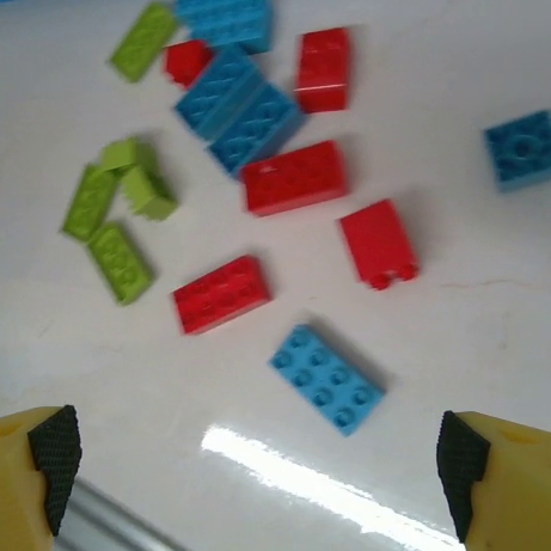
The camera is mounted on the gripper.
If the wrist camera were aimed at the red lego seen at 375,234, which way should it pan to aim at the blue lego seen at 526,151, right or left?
Right.

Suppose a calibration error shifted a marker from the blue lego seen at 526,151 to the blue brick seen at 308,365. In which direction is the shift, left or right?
Left.

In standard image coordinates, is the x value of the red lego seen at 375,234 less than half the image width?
No.

